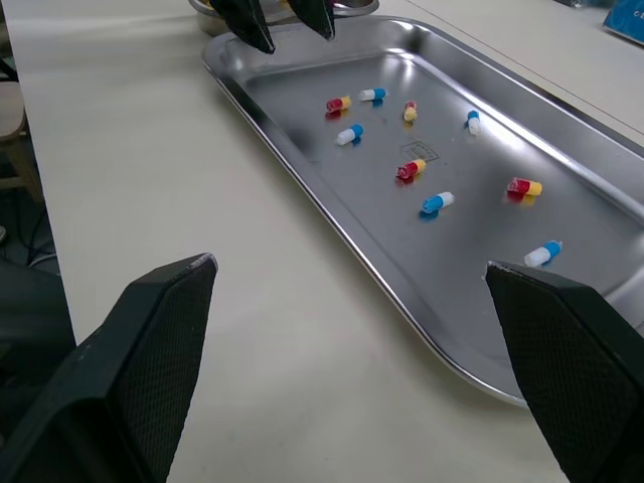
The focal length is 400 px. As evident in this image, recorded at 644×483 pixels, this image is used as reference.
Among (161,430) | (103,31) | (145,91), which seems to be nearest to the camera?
(161,430)

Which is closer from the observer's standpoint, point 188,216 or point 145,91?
point 188,216

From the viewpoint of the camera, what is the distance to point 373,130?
26.9 centimetres

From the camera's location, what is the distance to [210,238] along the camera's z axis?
0.19 m

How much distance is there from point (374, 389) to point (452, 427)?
3.1 centimetres

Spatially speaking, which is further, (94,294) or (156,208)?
(156,208)

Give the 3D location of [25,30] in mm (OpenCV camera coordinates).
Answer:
(-240, -177, 311)

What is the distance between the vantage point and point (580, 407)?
0.07m

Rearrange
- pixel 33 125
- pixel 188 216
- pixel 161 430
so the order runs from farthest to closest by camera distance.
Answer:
pixel 33 125 → pixel 188 216 → pixel 161 430

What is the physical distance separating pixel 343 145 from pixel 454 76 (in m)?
0.14

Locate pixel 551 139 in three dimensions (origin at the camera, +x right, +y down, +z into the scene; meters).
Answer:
(0.163, -0.076, 0.268)

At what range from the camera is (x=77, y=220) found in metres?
0.19

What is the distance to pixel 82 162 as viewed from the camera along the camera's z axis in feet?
0.71

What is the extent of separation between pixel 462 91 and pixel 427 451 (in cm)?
27.8

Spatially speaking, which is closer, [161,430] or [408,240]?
[161,430]

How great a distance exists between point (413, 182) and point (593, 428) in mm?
187

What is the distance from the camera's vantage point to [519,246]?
21.2 cm

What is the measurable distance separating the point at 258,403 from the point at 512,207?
185 mm

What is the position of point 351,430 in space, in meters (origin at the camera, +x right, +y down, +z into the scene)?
(0.011, 0.066, 0.139)

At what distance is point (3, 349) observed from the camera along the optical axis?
30.8 cm

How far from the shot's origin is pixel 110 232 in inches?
7.35

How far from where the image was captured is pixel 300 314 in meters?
0.17

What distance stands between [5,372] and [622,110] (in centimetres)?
57.4
